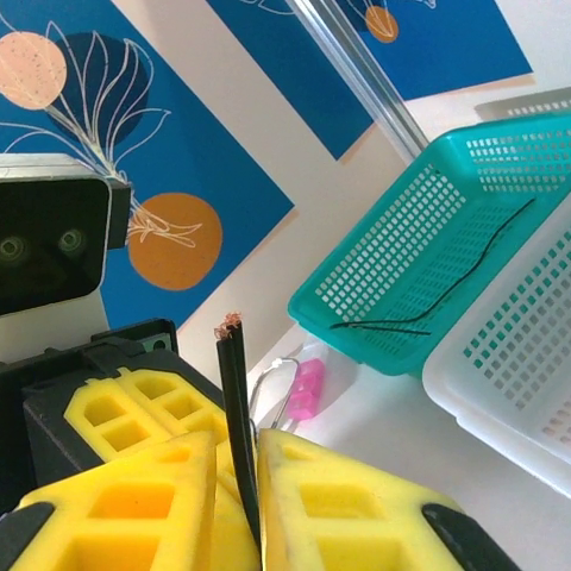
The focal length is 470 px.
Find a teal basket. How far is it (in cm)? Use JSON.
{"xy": [432, 225], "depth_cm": 66.3}
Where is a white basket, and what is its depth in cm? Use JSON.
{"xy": [522, 369], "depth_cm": 40.0}
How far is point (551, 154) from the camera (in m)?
0.530
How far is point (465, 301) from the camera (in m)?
0.551
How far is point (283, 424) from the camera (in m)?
0.642
